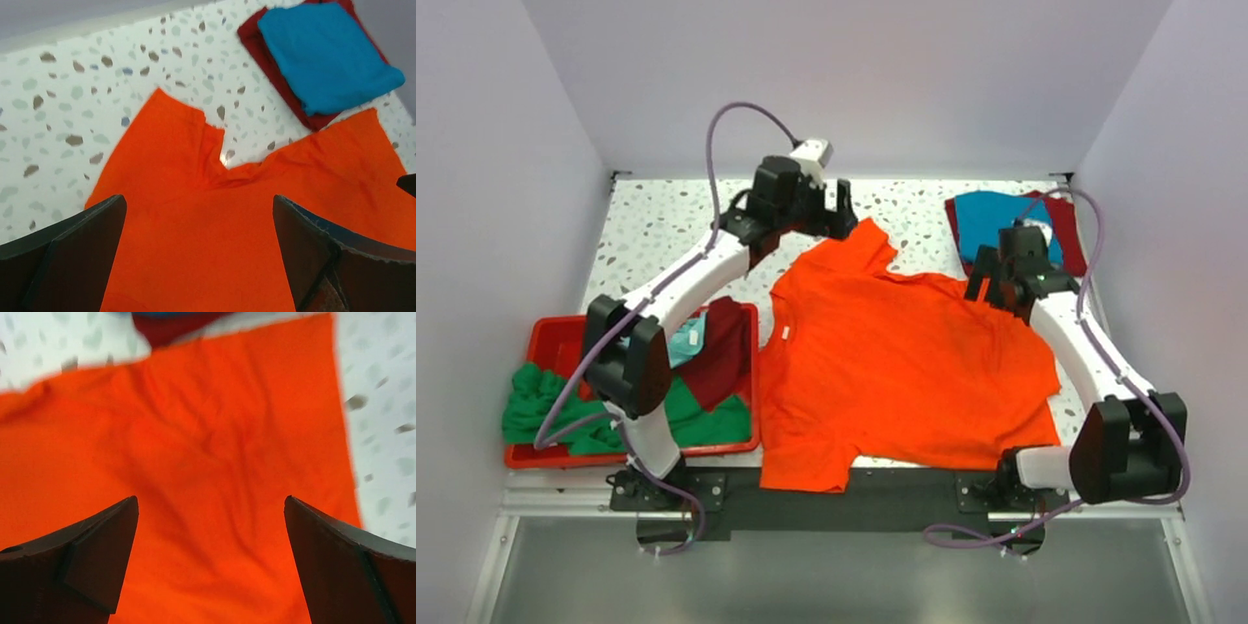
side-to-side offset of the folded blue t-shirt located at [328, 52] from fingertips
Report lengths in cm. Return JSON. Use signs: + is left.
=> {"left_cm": -20.9}
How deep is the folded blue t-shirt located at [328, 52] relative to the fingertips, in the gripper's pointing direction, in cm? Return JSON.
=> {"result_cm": 33.8}
